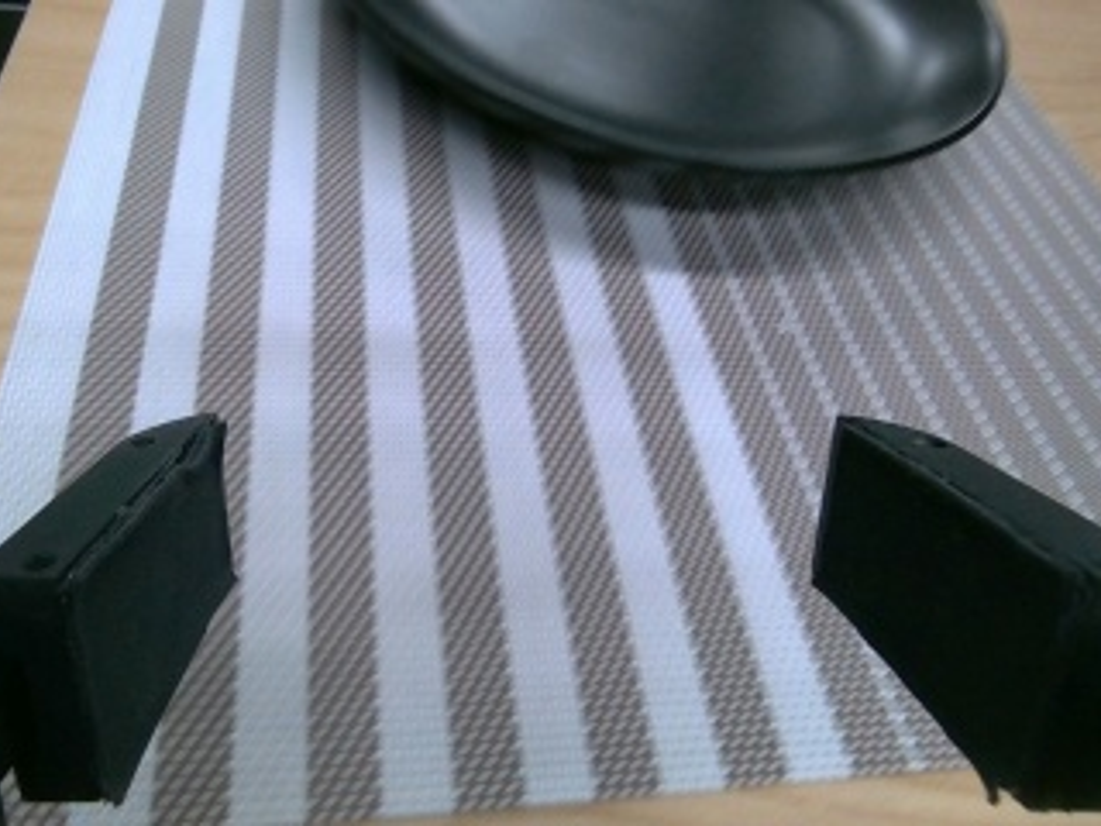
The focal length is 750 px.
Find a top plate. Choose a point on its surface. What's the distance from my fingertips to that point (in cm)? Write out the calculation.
Where the fingertips would meet: at (525, 456), depth ≈ 11.2 cm
Top plate: at (734, 84), depth ≈ 22.5 cm
Forward = object depth - fingertip depth = 22.5 - 11.2 = 11.3 cm
Right of the fingertips ≈ 7.5 cm
Down from the fingertips ≈ -10.6 cm
Distance = √(forward² + right² + down²) = √(11.3² + 7.5² + (-10.6)²) = 17.2 cm
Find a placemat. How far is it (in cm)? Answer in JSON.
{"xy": [531, 352], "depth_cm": 16.5}
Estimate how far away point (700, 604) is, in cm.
13.8
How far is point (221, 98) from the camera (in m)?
0.198
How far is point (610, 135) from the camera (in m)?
0.185
